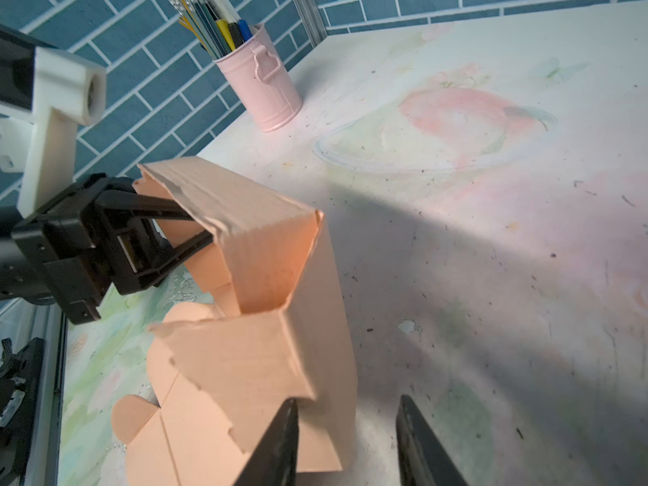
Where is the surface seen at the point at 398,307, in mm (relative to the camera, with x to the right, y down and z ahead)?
(58, 46, 206)

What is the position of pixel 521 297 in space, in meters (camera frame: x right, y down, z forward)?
(0.131, 0.034, 0.172)

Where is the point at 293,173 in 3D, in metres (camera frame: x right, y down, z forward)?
(-0.041, -0.089, 0.387)

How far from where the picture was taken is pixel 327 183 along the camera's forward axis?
13.30 inches

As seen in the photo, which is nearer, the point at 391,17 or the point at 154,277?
the point at 154,277

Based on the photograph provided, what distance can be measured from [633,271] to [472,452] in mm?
140

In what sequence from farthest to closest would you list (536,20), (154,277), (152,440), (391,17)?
(391,17) > (536,20) > (152,440) > (154,277)

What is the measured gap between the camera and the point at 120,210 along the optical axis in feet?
0.606

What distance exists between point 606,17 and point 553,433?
406 mm

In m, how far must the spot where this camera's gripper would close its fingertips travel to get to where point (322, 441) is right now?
0.018

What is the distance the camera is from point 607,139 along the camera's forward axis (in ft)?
0.681

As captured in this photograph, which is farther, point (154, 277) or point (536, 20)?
point (536, 20)

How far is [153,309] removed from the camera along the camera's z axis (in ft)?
1.152

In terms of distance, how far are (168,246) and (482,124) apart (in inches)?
12.32

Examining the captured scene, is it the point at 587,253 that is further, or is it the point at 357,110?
the point at 357,110

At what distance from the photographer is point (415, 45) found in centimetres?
44.7

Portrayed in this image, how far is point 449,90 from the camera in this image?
337mm

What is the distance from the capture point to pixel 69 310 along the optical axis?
0.597 feet

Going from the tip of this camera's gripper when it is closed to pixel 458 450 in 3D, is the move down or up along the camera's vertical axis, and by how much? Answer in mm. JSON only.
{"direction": "down", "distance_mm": 53}

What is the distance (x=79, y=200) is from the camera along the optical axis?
179mm

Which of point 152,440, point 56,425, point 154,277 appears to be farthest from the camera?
point 56,425

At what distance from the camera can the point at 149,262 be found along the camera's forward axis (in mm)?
204

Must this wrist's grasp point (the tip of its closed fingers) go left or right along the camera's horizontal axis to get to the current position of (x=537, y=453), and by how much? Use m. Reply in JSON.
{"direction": "right", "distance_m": 0.102}

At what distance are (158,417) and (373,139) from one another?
352 millimetres

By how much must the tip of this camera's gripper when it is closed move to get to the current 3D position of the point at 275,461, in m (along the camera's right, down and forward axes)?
(-0.018, -0.003, -0.026)

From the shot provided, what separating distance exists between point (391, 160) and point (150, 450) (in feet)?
1.119

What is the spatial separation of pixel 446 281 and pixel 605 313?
0.089m
